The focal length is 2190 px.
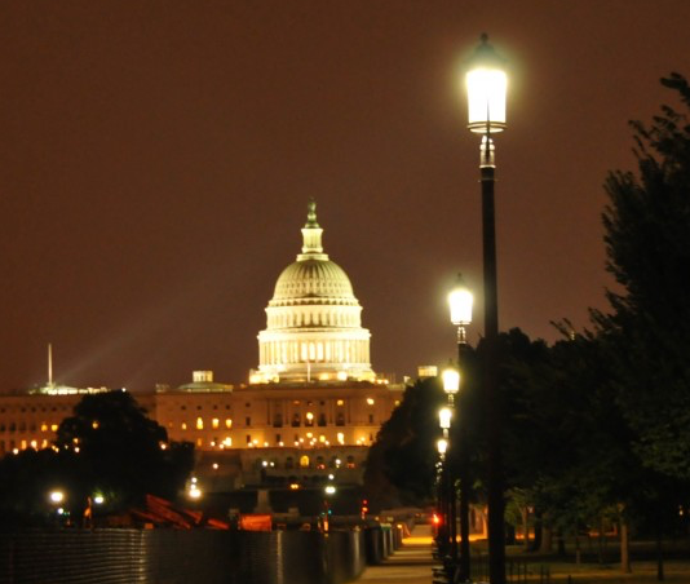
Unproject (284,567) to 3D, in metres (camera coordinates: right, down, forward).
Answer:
(-1.30, 5.98, 47.39)

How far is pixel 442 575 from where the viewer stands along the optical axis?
200 ft

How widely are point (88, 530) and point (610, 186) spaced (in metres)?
25.9

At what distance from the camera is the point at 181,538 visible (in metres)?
28.2

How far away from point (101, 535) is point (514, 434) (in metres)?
41.0

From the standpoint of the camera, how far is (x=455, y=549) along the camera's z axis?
213 ft

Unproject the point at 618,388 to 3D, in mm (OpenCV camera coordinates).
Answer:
(5212, 1839, 41970)

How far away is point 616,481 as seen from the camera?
52321 mm

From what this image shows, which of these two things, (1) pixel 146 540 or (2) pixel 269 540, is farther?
(2) pixel 269 540

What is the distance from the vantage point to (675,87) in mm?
39621

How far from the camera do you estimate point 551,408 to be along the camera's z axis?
168 ft

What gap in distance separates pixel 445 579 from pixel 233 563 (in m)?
22.9

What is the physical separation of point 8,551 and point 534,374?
35568 millimetres

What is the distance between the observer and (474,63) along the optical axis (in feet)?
70.4

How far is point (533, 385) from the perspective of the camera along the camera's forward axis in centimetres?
5191

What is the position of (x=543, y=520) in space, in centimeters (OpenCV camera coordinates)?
(597, 687, 6609)

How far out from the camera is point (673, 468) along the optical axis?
4242 centimetres

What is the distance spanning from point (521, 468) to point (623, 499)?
15.0 feet

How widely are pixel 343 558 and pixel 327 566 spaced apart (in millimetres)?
9437
